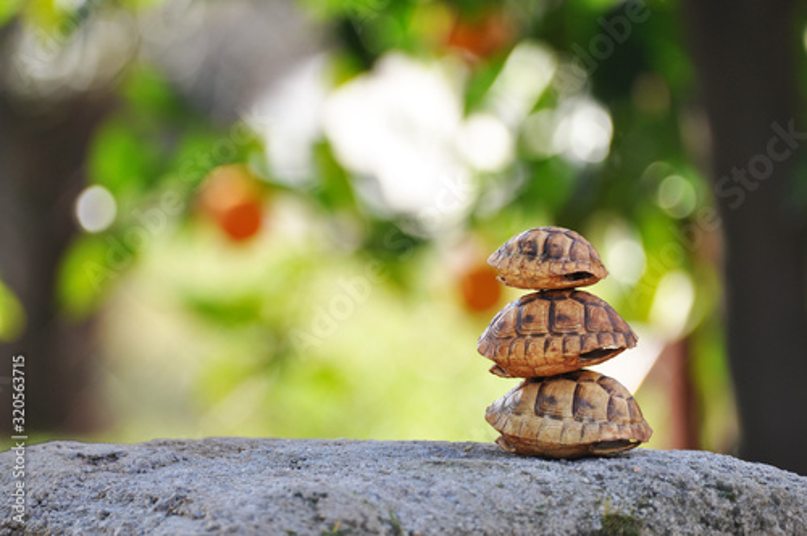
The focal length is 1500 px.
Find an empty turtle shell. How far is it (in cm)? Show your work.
Location: (568, 417)
Endpoints: (485, 417), (643, 417)
Size in the image = 643 - 485 = 158 px
True size ~ 7.1 cm
Depth = focal length * true size / size in the image = 1500 * 7.1 / 158 = 67.4 cm
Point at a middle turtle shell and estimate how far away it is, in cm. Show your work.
Location: (554, 335)
Endpoints: (478, 344), (627, 325)
Size in the image = sqrt((627 - 478)**2 + (344 - 325)**2) = 150 px
True size ~ 6.8 cm
Depth = focal length * true size / size in the image = 1500 * 6.8 / 150 = 68.0 cm
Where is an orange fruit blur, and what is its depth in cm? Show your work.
Location: (233, 202)
Endpoints: (218, 167), (249, 238)
Size in the image = sqrt((249 - 218)**2 + (238 - 167)**2) = 77 px
True size ~ 6.1 cm
Depth = focal length * true size / size in the image = 1500 * 6.1 / 77 = 118.8 cm
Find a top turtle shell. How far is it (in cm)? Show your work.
Location: (547, 260)
Endpoints: (488, 259), (601, 262)
Size in the image = sqrt((601 - 488)**2 + (262 - 259)**2) = 113 px
True size ~ 5.2 cm
Depth = focal length * true size / size in the image = 1500 * 5.2 / 113 = 69.0 cm
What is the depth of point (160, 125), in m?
1.281
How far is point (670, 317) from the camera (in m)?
1.189
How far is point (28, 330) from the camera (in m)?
1.352
